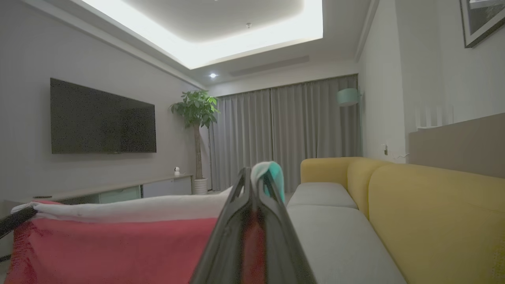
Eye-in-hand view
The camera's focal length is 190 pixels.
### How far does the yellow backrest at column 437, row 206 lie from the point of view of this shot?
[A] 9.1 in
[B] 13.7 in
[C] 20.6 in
[C]

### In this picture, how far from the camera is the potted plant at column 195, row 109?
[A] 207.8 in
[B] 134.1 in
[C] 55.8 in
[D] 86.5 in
[B]

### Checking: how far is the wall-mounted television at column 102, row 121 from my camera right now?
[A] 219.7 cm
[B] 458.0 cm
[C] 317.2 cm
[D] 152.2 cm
[A]

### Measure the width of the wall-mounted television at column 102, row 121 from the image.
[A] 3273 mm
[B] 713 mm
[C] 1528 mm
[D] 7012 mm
[B]

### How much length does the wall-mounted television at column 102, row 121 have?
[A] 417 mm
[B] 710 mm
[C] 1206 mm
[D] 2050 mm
[C]

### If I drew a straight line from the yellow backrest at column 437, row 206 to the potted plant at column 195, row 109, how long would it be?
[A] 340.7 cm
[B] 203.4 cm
[A]

